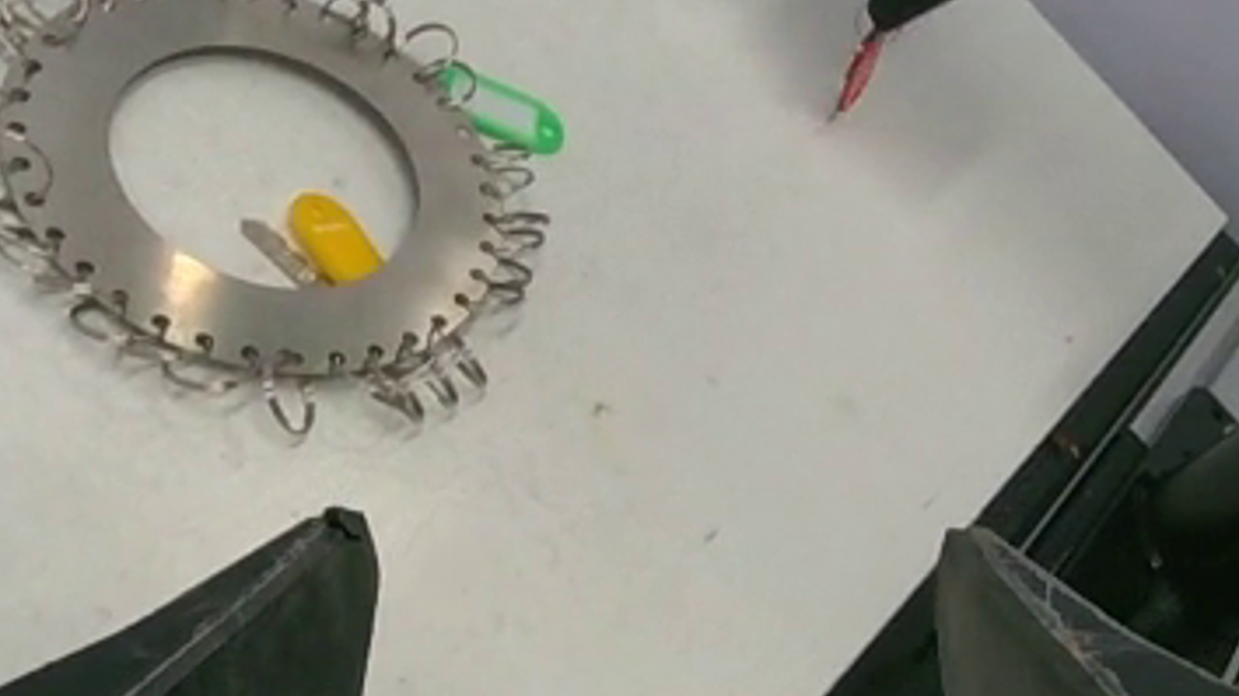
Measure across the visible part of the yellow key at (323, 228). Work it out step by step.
Physical size ~ 3.0 cm
Edges: (300, 196), (360, 278)
Size in the image = sqrt((360 - 300)**2 + (278 - 196)**2) = 102 px
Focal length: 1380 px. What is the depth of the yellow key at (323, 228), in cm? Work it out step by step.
Depth = focal length * physical size / size in the image = 1380 * 3.0 / 102 = 40.6 cm
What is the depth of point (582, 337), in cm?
42.2
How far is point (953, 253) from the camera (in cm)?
55.3
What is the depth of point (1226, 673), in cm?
49.8
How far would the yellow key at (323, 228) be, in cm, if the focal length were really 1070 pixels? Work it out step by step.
Depth = focal length * physical size / size in the image = 1070 * 3.0 / 102 = 31.5 cm
